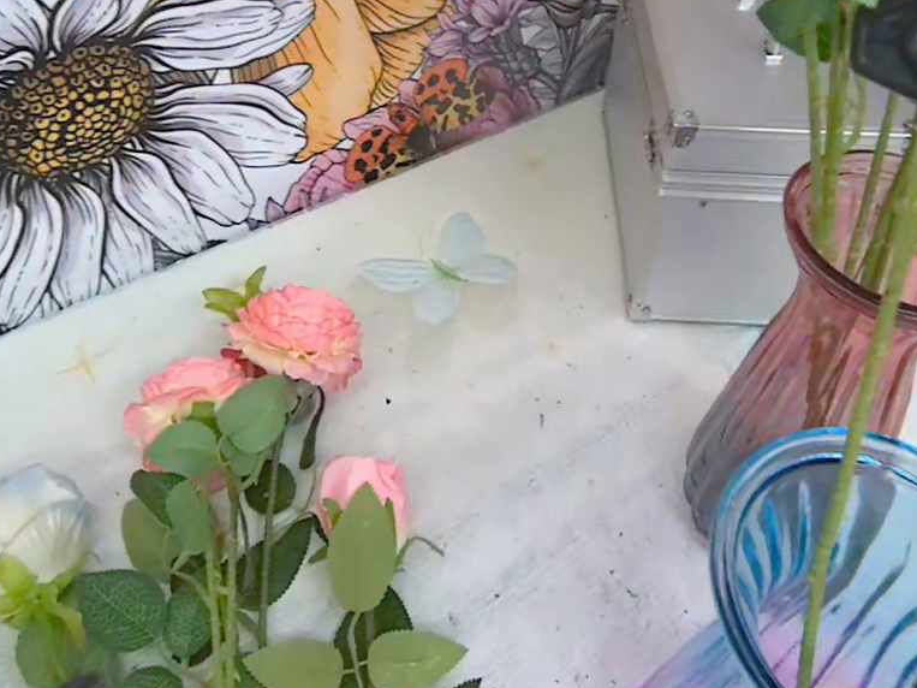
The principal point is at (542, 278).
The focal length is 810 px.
How is the pink vase positioned relative to the camera? Give its x, y, z in centimetres, where the axes are x right, y down, z forward.
(13.4, 5.8, 40.3)

Measured from the camera, what are the coordinates of the pink rose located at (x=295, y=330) along x right, y down, z forward? Please use centimetres.
(-13.0, 3.5, 46.2)

